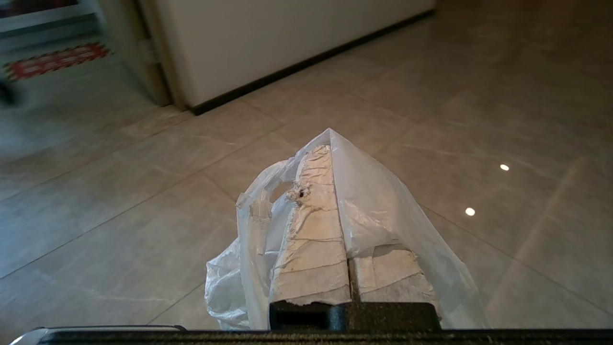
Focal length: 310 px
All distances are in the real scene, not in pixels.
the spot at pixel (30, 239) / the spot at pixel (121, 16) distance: 3.1 feet
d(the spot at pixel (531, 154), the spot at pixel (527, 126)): 0.7 feet
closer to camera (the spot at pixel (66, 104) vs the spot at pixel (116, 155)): The spot at pixel (116, 155)
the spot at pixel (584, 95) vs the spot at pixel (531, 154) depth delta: 1.1 feet
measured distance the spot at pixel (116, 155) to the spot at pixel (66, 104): 2.2 feet
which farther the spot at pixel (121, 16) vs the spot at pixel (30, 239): The spot at pixel (121, 16)
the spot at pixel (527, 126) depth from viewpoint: 4.3 feet
